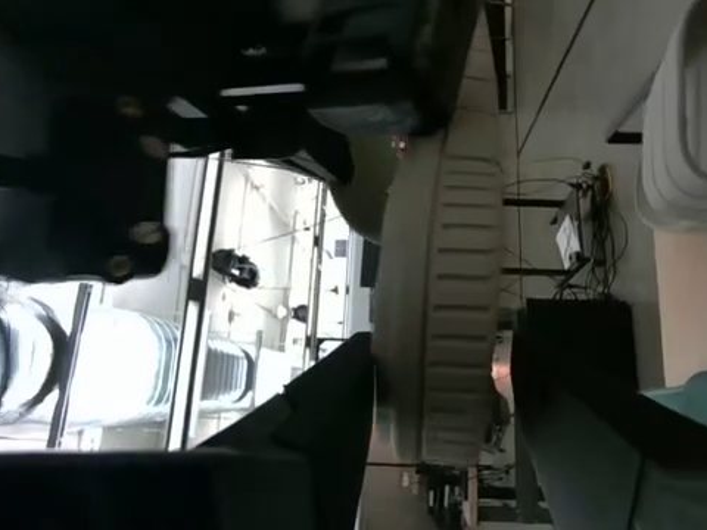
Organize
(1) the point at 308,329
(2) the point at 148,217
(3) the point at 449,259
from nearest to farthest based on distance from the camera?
(3) the point at 449,259
(2) the point at 148,217
(1) the point at 308,329

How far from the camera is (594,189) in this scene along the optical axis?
277.8cm

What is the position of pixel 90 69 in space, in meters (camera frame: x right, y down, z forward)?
(-0.065, -0.049, 0.125)

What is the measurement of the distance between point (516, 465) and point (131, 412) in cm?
221.4

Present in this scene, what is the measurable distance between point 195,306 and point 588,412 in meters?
2.928

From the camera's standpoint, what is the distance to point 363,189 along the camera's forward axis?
22.7 cm

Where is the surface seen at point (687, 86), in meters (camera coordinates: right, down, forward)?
(0.162, -0.087, 0.215)

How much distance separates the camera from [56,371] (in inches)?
88.62

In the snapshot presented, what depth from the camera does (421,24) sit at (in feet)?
0.326

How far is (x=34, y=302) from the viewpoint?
218.4cm

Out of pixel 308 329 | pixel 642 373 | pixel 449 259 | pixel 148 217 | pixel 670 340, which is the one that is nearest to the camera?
pixel 449 259

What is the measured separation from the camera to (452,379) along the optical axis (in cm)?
8.9

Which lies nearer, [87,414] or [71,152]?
[71,152]

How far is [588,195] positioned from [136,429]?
3.097 meters

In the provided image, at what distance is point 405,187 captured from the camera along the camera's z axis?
3.81 inches

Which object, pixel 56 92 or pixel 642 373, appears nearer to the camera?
pixel 56 92

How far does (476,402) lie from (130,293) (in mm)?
3153

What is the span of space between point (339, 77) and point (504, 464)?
10.249ft

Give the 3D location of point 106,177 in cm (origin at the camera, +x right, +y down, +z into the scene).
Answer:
(-5.5, -2.0, 11.3)

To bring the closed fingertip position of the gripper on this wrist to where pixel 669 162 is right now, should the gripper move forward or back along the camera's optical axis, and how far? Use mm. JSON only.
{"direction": "forward", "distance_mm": 111}

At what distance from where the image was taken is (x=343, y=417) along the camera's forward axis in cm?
7.1

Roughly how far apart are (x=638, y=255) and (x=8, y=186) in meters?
2.708

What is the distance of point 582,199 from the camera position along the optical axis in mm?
2905

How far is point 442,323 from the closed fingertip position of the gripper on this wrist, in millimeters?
22

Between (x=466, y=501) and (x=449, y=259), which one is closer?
(x=449, y=259)

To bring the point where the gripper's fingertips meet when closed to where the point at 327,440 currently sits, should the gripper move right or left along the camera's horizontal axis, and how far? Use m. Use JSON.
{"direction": "left", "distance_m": 0.024}

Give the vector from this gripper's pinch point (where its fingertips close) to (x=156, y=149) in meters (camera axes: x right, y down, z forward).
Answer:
(-0.068, -0.048, 0.012)
